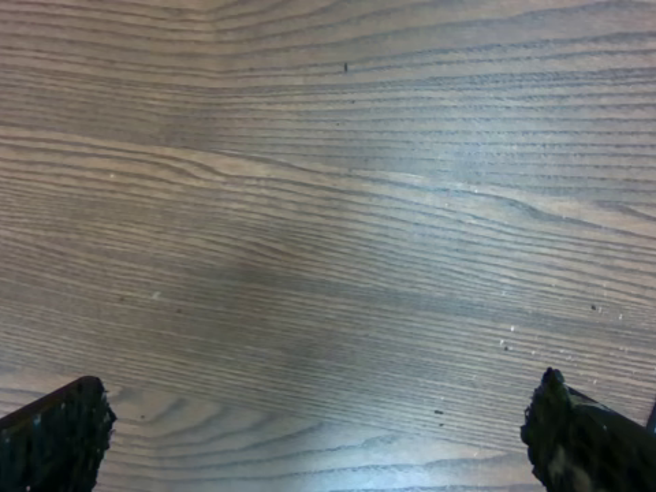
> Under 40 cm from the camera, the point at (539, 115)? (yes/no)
Yes
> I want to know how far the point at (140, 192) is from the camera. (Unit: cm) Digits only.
28.9
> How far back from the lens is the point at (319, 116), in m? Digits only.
0.278
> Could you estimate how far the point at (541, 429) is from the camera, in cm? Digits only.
9.6
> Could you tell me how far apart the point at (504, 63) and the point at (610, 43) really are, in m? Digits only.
0.063
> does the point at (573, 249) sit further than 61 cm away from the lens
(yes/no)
No
